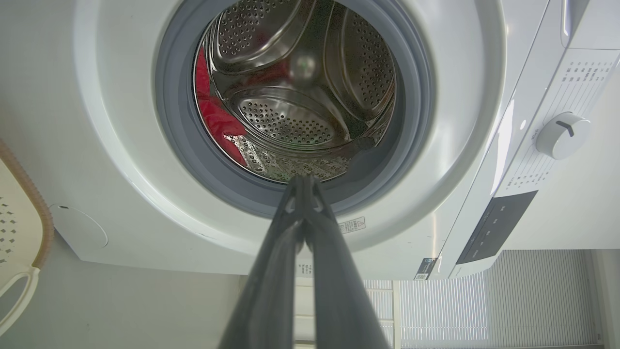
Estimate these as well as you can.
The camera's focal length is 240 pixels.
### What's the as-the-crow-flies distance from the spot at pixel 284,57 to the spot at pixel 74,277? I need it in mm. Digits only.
702

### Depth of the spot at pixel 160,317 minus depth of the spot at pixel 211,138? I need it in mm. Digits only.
364

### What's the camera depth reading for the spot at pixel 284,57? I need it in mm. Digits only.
618

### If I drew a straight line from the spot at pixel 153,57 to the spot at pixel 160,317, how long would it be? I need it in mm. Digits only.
877

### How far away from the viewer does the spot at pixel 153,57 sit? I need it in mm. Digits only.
276

